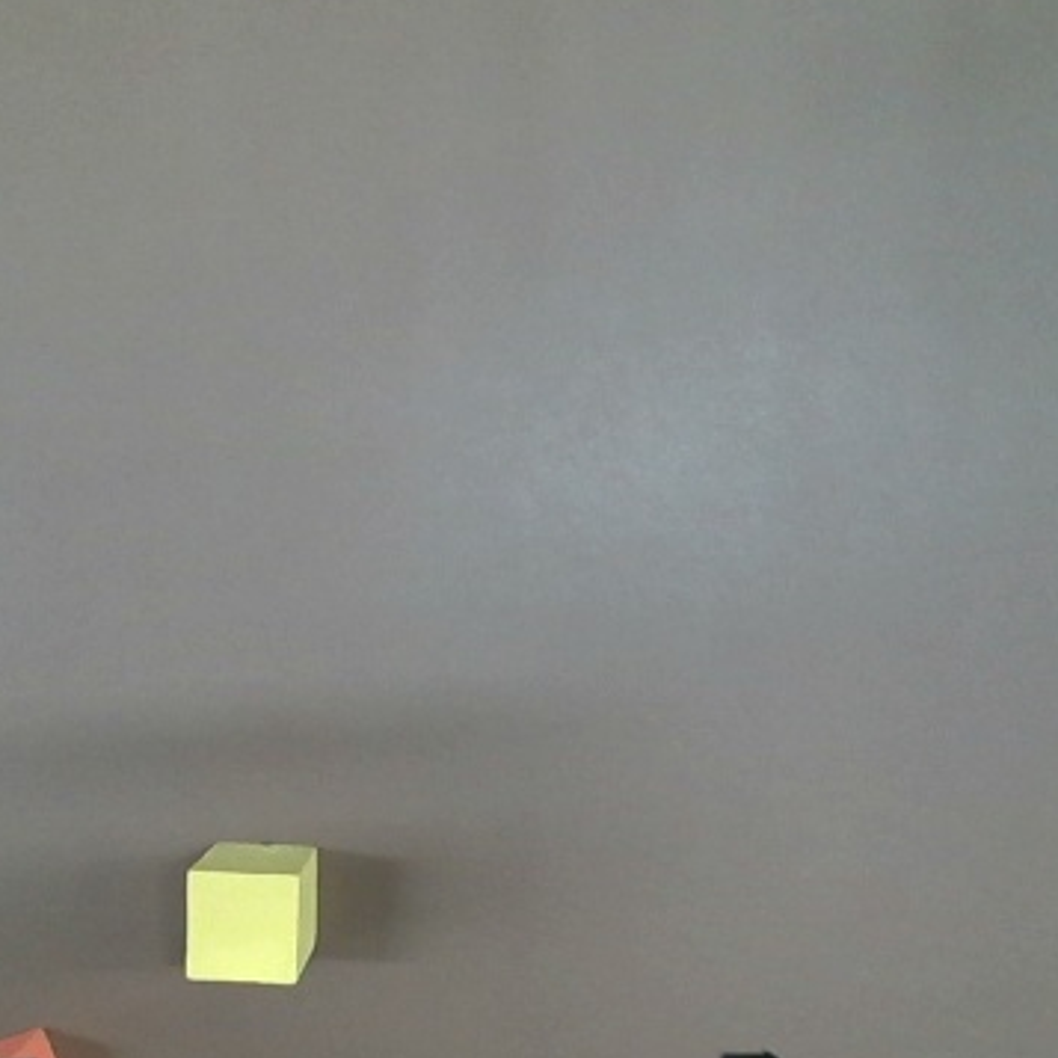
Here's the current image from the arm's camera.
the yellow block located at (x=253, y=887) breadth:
2.6 in
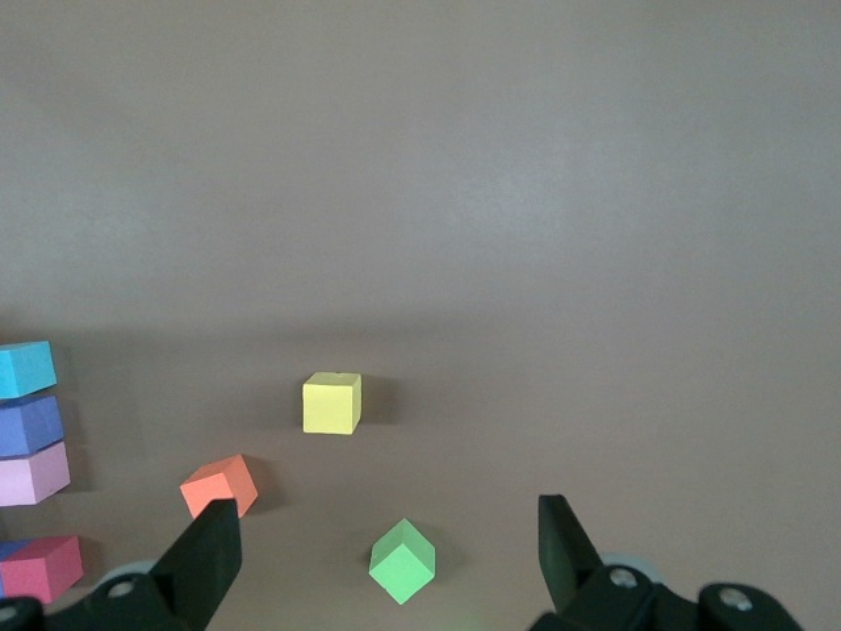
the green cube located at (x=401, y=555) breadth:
3.1 in
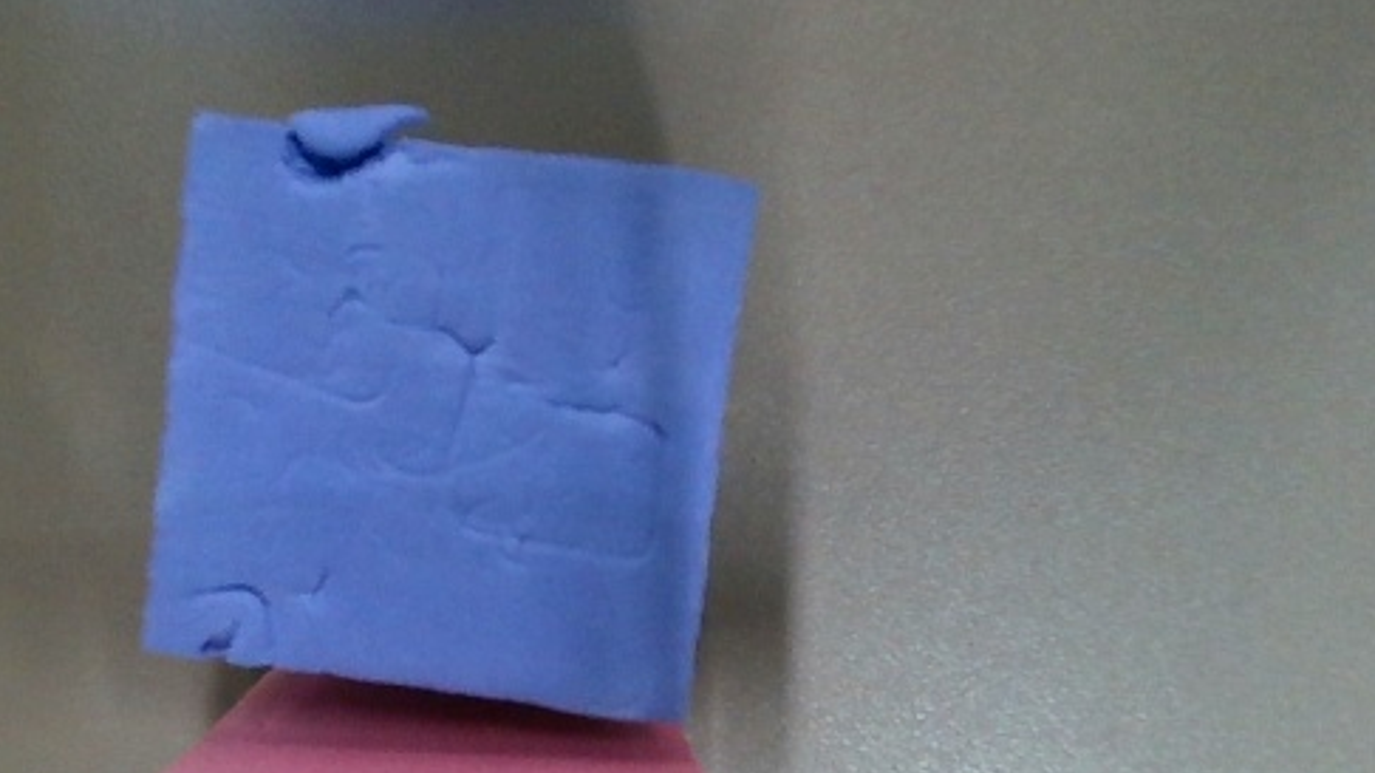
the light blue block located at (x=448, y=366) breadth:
2.3 in
